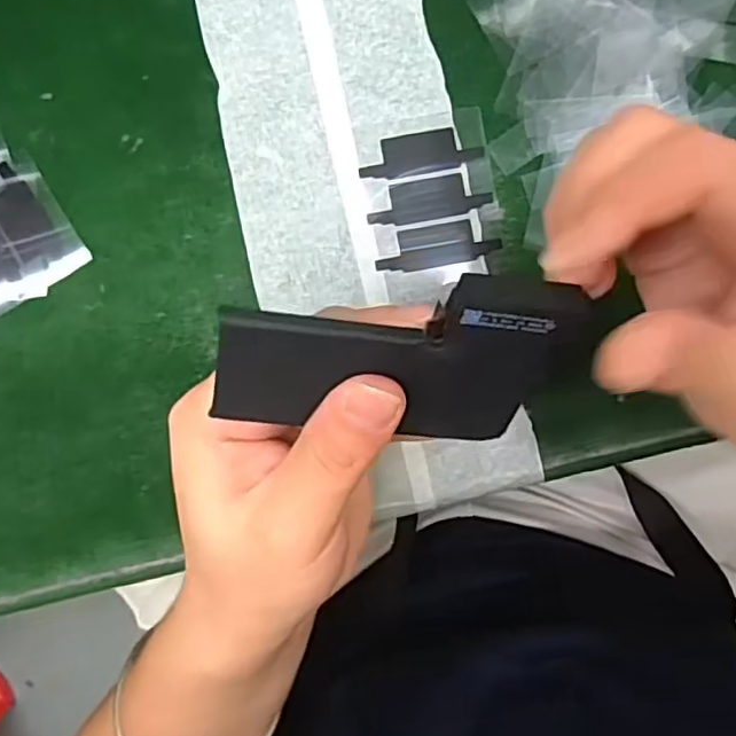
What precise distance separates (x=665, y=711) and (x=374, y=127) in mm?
242

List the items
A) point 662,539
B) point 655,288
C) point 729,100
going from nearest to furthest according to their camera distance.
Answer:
point 655,288 → point 729,100 → point 662,539

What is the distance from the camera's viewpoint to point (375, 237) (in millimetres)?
276

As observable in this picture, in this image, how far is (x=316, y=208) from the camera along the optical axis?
0.905 ft

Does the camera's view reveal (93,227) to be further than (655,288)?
Yes

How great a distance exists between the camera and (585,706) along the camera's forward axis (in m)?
0.281

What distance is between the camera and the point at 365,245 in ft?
0.906

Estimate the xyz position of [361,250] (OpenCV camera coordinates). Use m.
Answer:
(-0.002, -0.047, 0.276)

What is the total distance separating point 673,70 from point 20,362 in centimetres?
28.2

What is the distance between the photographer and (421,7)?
10.63 inches

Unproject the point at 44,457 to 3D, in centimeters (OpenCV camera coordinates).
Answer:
(-12.3, 3.2, 27.9)

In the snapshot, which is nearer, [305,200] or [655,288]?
[655,288]

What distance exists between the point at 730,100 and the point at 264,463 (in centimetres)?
22.8

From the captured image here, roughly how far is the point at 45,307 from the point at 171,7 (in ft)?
0.426

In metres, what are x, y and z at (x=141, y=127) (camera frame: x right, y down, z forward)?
(-0.090, -0.097, 0.276)

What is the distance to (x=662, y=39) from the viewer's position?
0.875ft

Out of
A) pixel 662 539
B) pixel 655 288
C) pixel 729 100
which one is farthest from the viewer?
pixel 662 539

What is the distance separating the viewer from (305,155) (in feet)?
0.902

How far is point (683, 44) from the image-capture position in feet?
0.874

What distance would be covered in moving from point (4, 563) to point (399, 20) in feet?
0.854

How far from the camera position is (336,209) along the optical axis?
27.6 cm

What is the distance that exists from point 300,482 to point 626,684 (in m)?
0.182
